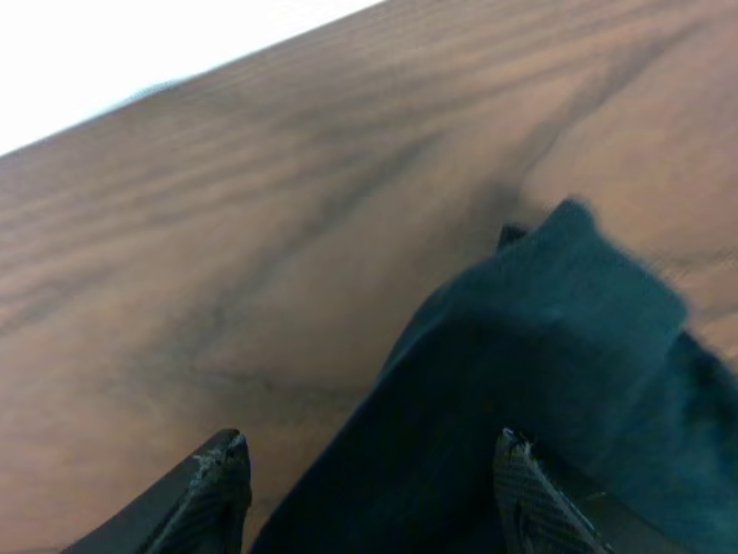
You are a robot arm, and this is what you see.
Looking through the camera, pixel 279,33 is about 0.18 m away.
In camera coordinates, pixel 684,525 has a depth of 0.10 m.
Of the two, pixel 514,216 and pixel 435,42, the farther is pixel 435,42.
Judging by eye, pixel 291,483 is 0.12 m from the camera.
The distance from the camera to pixel 383,325 is 0.13 m.
The distance from the camera to pixel 635,448 is 0.11 m.
The real-world distance between pixel 291,483 and pixel 279,33 is approximately 0.15 m.
